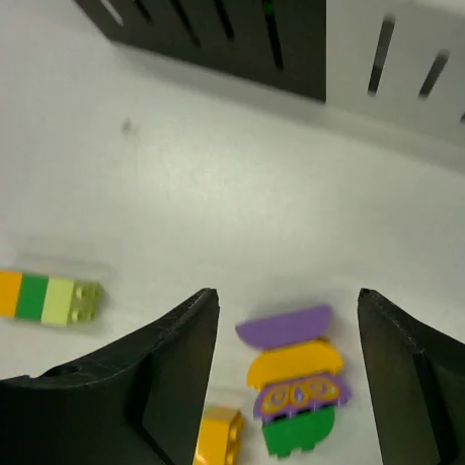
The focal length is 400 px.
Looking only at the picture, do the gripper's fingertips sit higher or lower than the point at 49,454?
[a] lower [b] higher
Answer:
[b] higher
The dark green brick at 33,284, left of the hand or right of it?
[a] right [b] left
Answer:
[b] left
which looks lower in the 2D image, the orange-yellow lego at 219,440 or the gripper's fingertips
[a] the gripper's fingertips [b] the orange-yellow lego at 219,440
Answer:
[b] the orange-yellow lego at 219,440
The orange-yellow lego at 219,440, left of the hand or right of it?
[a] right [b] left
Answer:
[b] left
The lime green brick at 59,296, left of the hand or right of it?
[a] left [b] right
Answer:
[a] left
